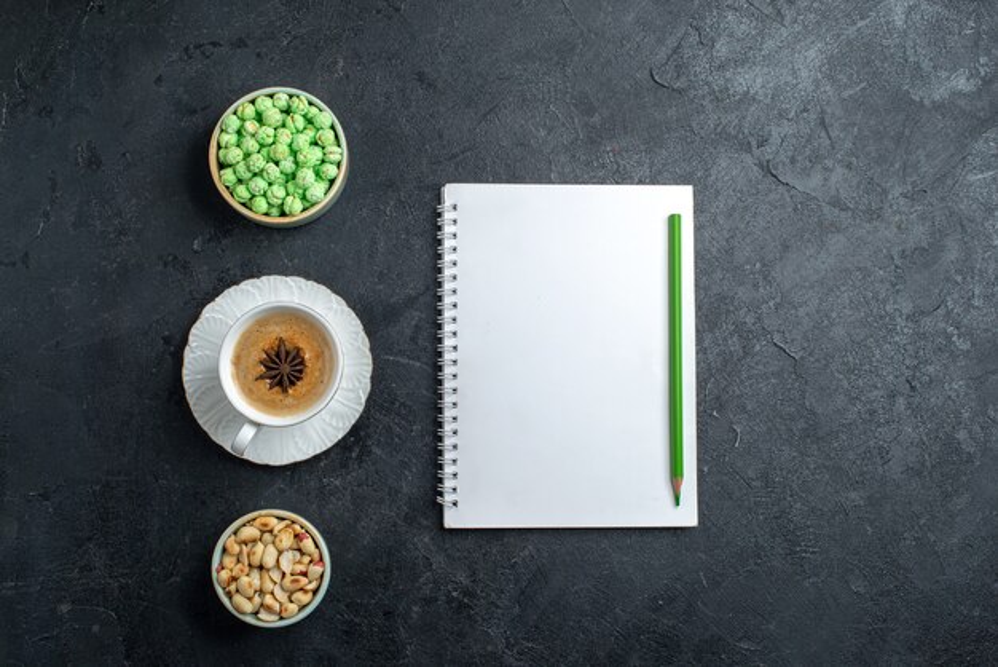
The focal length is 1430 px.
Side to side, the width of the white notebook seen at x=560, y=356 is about 15 cm.
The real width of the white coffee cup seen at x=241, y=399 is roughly 7 cm.
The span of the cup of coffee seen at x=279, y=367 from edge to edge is 7 cm.
